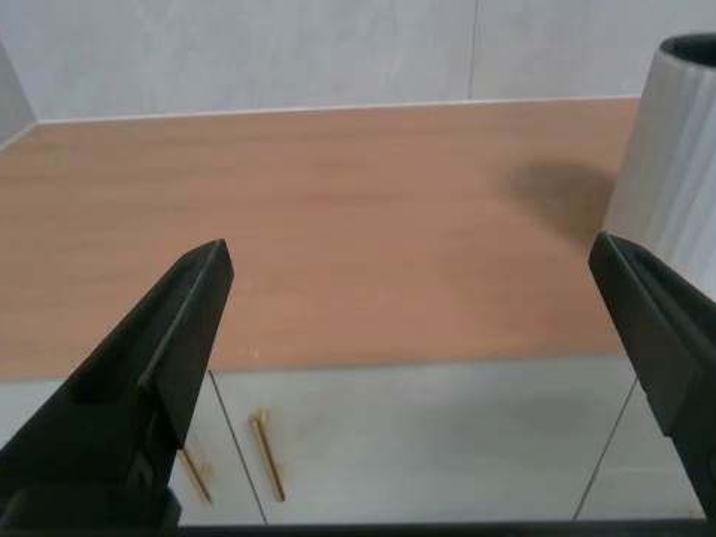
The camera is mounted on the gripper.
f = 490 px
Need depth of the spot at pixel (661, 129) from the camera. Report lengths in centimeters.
38.8 cm, roughly.
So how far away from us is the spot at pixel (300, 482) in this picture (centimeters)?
It's roughly 56.7 cm from the lens.
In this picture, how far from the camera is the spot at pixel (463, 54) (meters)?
The camera is 0.839 m from the spot at pixel (463, 54).
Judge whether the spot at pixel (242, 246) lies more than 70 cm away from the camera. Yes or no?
No
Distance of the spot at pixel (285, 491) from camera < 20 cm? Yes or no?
No
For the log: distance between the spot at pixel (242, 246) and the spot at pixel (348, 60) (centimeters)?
46.6 cm or so.
